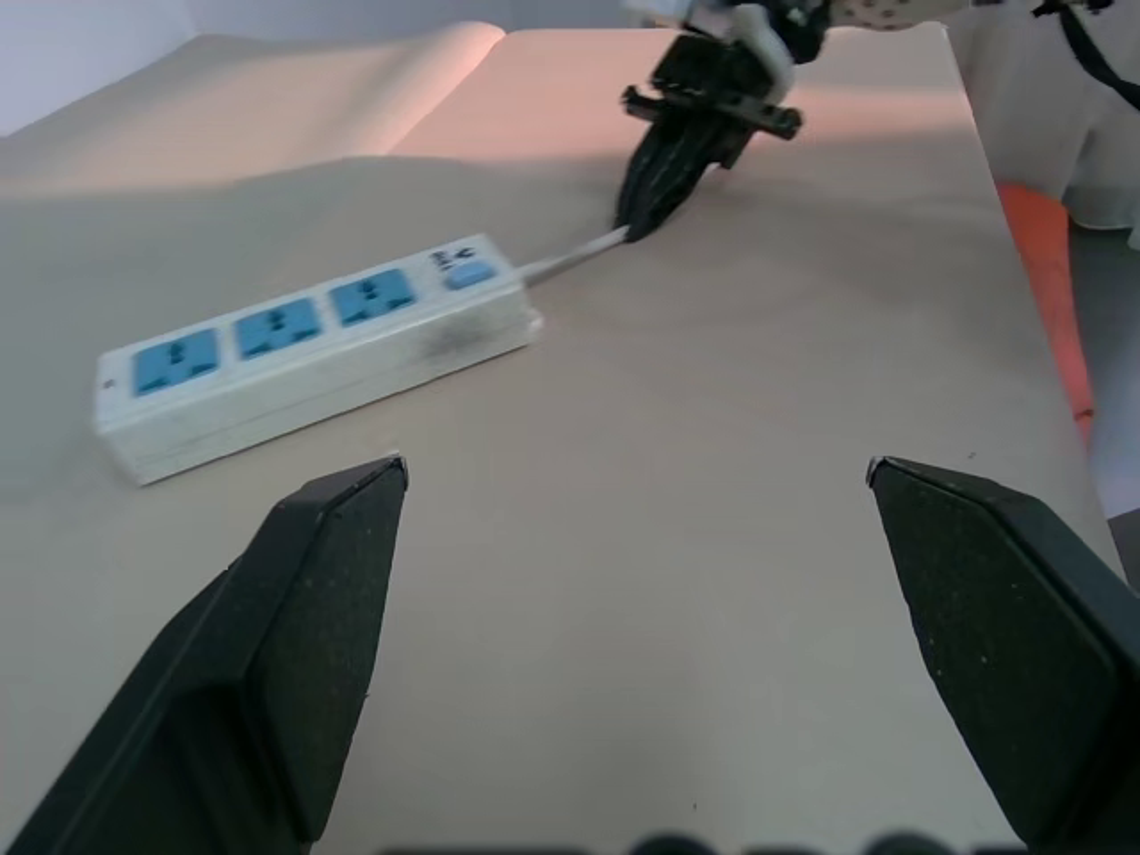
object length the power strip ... 18 centimeters.
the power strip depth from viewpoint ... 27 centimeters.
